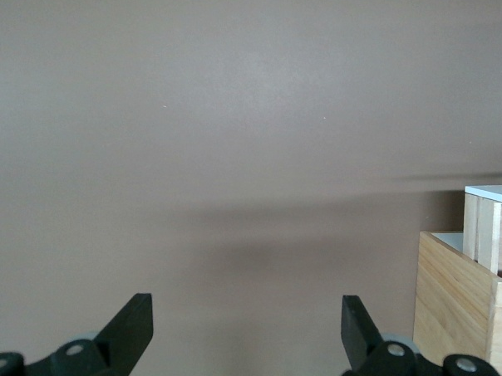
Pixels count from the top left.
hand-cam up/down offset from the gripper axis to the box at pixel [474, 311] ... Down 13.5cm
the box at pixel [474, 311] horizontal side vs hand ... Right
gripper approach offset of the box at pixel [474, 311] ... 24.9cm
